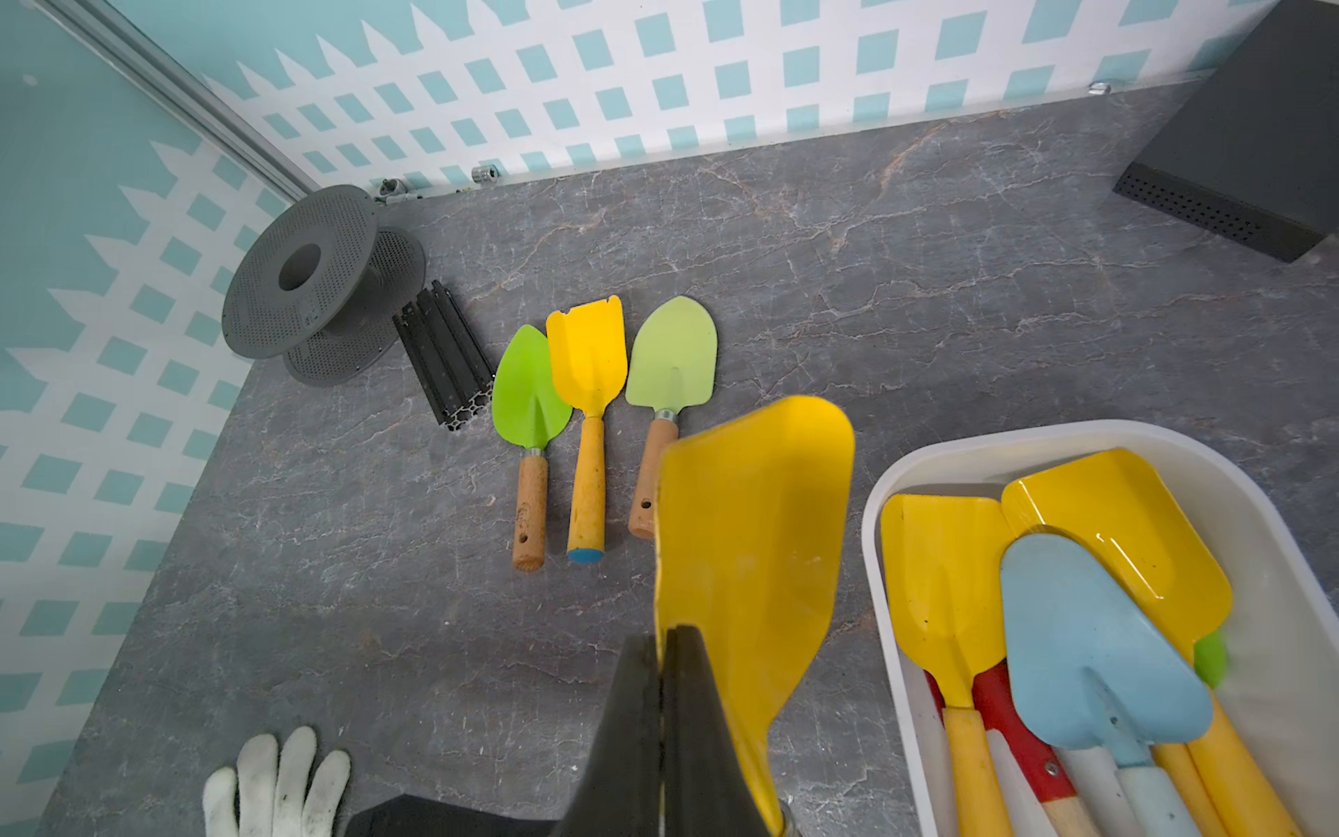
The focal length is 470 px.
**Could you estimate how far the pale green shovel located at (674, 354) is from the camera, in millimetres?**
386 millimetres

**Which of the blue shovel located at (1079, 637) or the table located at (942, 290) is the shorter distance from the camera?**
The blue shovel

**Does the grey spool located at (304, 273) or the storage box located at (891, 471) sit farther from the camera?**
The grey spool

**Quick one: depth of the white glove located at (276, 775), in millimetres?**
354 millimetres

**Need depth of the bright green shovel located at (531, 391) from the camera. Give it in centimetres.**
41.4 centimetres

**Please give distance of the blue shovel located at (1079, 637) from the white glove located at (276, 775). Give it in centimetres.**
53.7 centimetres

